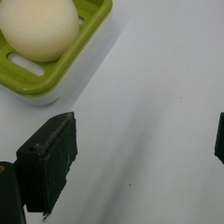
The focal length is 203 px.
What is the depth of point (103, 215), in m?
0.17
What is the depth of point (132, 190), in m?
0.17
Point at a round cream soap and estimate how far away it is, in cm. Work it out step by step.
Position in the image: (38, 28)
Edge pixels: (1, 30), (78, 30)
Span in pixels = 78 - 1 = 77 px
Actual span ≈ 6.4 cm
Distance from the camera = focal length × actual span / span in pixels = 203 × 6.4 / 77 = 16.9 cm
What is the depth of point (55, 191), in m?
0.07
